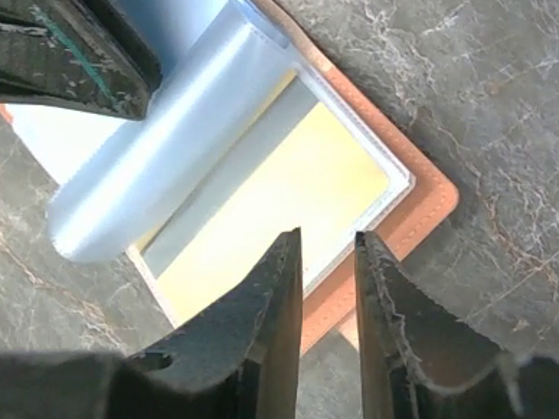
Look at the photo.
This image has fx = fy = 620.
How distant is the curled-up sleeve @ x=160, y=144 from the point at x=430, y=262 (metres)? No need to be exact.
~0.10 m
Give the depth of the pale yellow card @ x=274, y=200 relative to the camera. (Unit: metres) No need to be exact.
~0.20 m
Say the depth of the point at x=336, y=203. (Unit: metres) No need to be exact.
~0.20 m
Tell me how far into the scene the point at x=334, y=297 sits, measured from the camera. (Unit: metres) No need to be exact.
~0.20 m
Camera distance of the point at x=350, y=229 (metres)? No need to be exact.
~0.19 m
The point at x=370, y=272 — depth (metres)? No need to be exact.
~0.11 m
